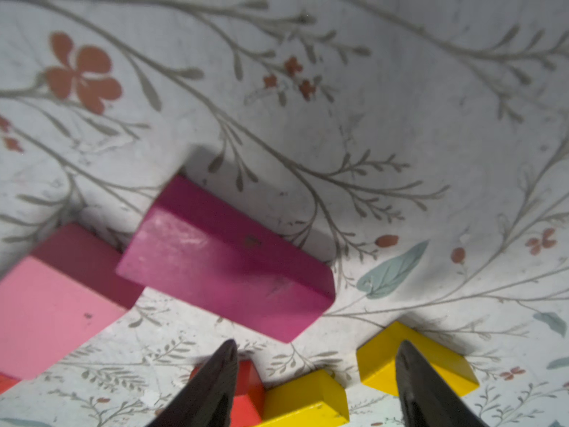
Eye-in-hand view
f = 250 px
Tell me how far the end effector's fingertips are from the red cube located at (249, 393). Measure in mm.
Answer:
Roughly 47 mm
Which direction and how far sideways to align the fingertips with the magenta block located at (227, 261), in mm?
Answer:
Left 28 mm
